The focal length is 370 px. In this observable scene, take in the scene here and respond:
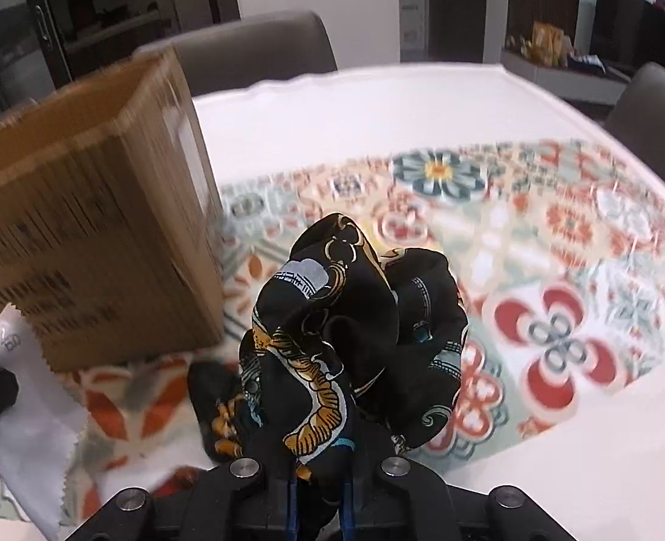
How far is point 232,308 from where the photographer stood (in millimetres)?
244

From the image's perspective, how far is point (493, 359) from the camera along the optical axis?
0.673ft

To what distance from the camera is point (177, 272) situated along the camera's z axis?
0.548 ft

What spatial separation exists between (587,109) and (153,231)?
2907mm

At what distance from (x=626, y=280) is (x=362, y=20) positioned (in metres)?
1.342

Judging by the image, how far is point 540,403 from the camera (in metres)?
0.183

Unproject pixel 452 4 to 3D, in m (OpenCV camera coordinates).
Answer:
(1.027, -2.248, 2.434)

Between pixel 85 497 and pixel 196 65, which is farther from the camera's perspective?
pixel 196 65

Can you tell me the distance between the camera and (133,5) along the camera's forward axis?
2.373 meters

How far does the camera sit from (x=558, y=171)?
34.2 centimetres

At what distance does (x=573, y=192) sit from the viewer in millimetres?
316

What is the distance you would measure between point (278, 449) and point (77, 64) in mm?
3718

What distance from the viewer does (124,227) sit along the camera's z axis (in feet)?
0.461

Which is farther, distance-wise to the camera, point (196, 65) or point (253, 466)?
point (196, 65)

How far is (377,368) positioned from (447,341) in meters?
0.030

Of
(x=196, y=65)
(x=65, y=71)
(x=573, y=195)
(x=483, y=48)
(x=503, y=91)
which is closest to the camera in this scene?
(x=573, y=195)

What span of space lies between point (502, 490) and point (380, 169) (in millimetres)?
314

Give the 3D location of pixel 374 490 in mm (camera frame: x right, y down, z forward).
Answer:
(10, 49, 72)

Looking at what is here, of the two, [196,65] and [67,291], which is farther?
[196,65]

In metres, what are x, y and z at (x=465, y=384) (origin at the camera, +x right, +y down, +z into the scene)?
(0.076, 0.064, 0.196)

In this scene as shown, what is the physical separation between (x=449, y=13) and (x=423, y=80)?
9.572 feet

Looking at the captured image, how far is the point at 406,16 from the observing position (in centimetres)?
286.8

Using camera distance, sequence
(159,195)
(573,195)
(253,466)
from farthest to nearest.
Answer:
1. (573,195)
2. (159,195)
3. (253,466)
